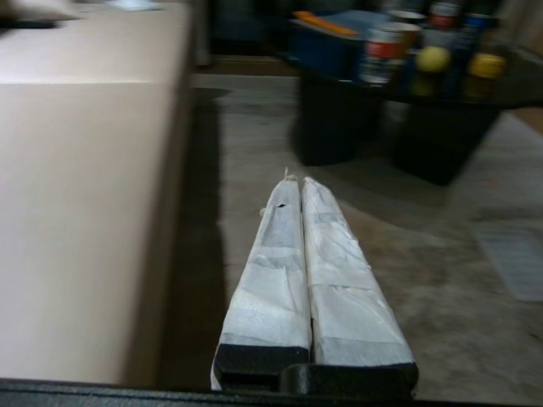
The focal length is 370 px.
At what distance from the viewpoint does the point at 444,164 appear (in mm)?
1293

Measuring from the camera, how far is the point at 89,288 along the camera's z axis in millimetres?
379

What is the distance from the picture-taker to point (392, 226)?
1.154 m

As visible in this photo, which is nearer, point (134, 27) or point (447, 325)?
point (447, 325)

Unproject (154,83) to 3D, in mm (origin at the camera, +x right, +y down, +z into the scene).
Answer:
(-267, -273, 834)

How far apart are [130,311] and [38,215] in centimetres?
18.4

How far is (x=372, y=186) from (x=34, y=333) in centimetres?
114.9

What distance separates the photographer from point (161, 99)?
2.537 feet

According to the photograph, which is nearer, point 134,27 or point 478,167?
point 134,27

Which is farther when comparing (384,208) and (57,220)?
(384,208)

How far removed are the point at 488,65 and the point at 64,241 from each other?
106.4 cm

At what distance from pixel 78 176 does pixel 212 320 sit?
472mm

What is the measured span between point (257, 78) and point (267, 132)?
63.0 cm

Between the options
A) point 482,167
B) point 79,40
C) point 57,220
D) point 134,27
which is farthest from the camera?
point 482,167

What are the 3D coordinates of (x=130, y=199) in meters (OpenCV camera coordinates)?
(-0.192, -0.005, 0.493)

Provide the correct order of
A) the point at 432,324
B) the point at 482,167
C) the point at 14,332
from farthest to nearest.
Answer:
the point at 482,167
the point at 432,324
the point at 14,332

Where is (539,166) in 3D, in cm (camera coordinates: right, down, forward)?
(110.3, -15.2, 153.3)

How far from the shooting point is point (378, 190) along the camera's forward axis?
129.5 centimetres

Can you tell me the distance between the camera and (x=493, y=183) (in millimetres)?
1399

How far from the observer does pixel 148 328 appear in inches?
17.85

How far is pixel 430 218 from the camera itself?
120.0cm

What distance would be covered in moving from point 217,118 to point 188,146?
265 millimetres

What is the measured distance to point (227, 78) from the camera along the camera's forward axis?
2.020 metres
